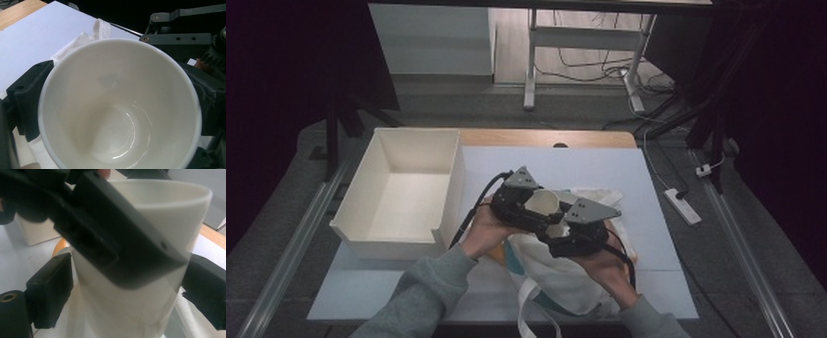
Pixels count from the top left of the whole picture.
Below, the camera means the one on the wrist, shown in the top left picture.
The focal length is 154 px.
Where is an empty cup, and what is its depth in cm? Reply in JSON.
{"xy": [118, 116], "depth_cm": 12.1}
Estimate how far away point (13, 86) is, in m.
0.076
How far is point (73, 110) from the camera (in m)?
0.104
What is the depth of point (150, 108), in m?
0.102
